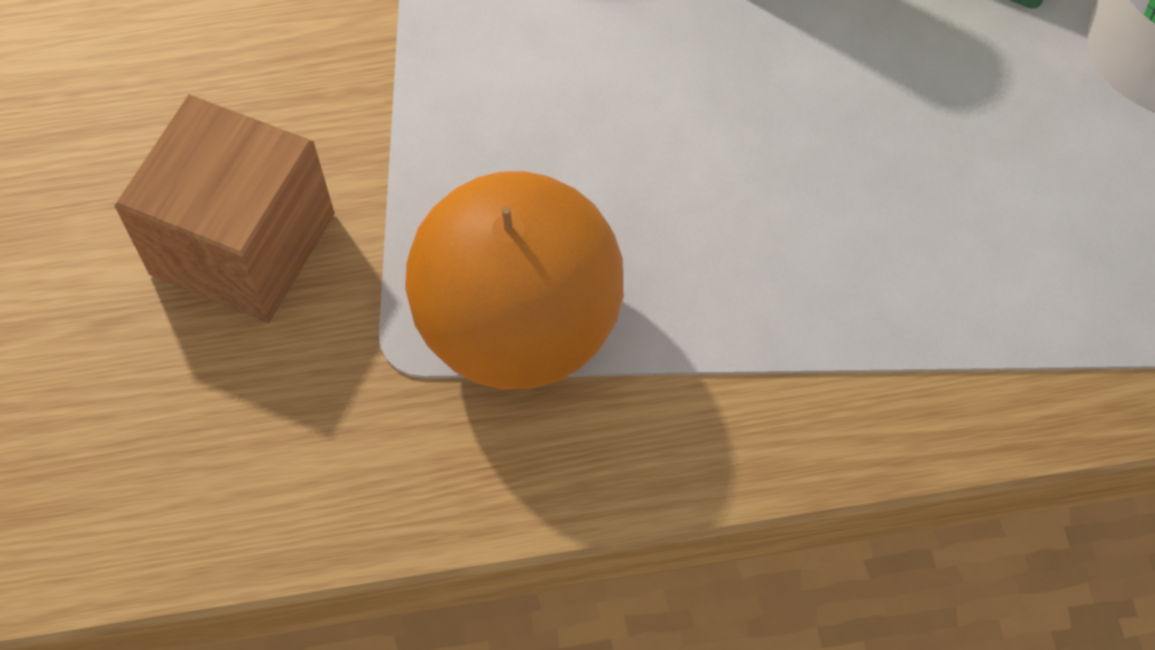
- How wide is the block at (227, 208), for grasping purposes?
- Maybe 6.1 cm.
